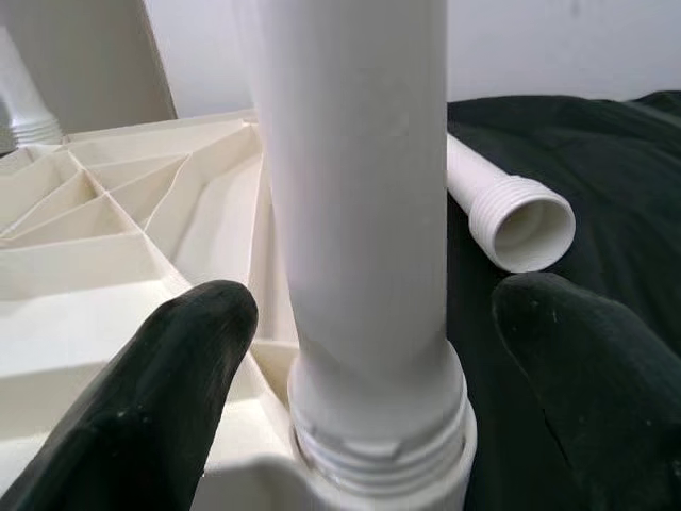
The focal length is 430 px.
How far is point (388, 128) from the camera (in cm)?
7.0
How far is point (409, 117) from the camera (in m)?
0.070
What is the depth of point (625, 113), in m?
0.461
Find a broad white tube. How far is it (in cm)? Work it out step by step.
Position in the image: (483, 191)
Endpoints: (479, 245), (516, 176)
Apparent span = √((516 − 479)² + (245 − 176)²) = 78 px
Real span ≈ 4.3 cm
Depth = focal length × real span ÷ apparent span = 430 × 4.3 ÷ 78 = 23.7 cm
